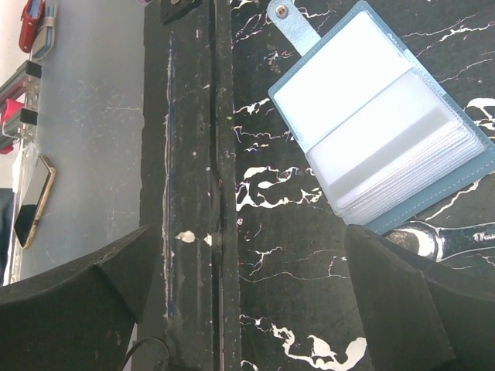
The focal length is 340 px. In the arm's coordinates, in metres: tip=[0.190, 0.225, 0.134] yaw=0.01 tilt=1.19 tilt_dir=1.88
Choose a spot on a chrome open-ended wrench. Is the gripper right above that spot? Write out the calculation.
Chrome open-ended wrench: pixel (445, 243)
Where the gripper would land: (351, 243)
Offset right in the picture ≈ 0.062 m
Offset up in the picture ≈ -0.003 m
Picture right, in the arm's axes = (cos(yaw), sin(yaw)) = (cos(0.01), sin(0.01)) = (1.000, 0.010)
Picture up, in the arm's axes = (-sin(yaw), cos(yaw)) = (-0.010, 1.000)
Move = offset right * picture right + offset up * picture up = 0.062 * (1.000, 0.010) + (-0.003) * (-0.010, 1.000) = (0.062, -0.002) m
New position = tip + move = (0.190, 0.225) + (0.062, -0.002) = (0.252, 0.223) m
Length of the move = sqrt(0.062^2 + (-0.002)^2) = 0.062 m
Lined up (within 0.02 m)? 0.062 >= 0.02, so no
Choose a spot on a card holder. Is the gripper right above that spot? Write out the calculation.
Card holder: pixel (395, 146)
Where the gripper would land: (351, 243)
Offset right in the picture ≈ 0.044 m
Offset up in the picture ≈ 0.059 m
Picture right, in the arm's axes = (cos(yaw), sin(yaw)) = (cos(0.01), sin(0.01)) = (1.000, 0.010)
Picture up, in the arm's axes = (-sin(yaw), cos(yaw)) = (-0.010, 1.000)
Move = offset right * picture right + offset up * picture up = 0.044 * (1.000, 0.010) + 0.059 * (-0.010, 1.000) = (0.043, 0.059) m
New position = tip + move = (0.190, 0.225) + (0.043, 0.059) = (0.233, 0.284) m
Length of the move = sqrt(0.043^2 + 0.059^2) = 0.073 m
Lined up (within 0.02 m)? 0.073 >= 0.02, so no
